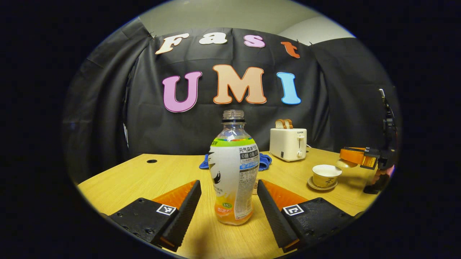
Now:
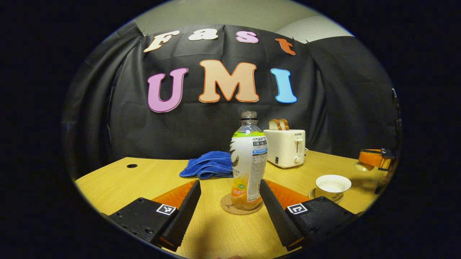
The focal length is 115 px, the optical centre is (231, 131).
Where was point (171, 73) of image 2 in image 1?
[186, 76]
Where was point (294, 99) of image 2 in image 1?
[298, 100]
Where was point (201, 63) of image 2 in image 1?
[214, 67]
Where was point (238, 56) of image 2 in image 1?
[247, 60]
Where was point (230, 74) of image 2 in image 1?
[241, 78]
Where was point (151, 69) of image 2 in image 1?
[165, 72]
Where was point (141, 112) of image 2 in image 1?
[157, 112]
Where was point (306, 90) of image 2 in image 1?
[310, 92]
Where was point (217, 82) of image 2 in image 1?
[229, 85]
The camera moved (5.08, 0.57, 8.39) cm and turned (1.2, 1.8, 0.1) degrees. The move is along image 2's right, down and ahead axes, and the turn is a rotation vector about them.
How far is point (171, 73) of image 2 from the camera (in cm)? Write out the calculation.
In image 1: (186, 76)
Lens distortion: too large to triangulate
Depth by eye ~ 60.6 cm
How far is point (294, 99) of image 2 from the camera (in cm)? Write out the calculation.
In image 1: (298, 100)
Lens distortion: too large to triangulate
Depth by eye ~ 73.2 cm
